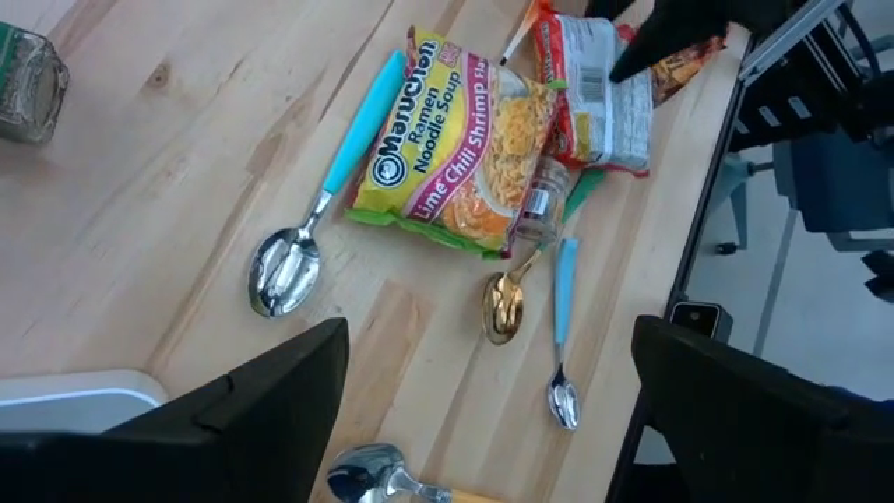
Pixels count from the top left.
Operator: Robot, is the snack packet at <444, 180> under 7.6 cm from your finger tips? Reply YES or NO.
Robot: NO
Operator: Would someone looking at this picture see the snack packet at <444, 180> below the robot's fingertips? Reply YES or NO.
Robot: NO
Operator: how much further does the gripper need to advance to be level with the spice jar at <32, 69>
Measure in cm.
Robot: 11.4
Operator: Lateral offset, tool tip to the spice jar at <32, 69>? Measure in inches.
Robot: left 7.6
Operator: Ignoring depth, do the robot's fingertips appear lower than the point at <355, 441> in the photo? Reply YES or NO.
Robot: NO
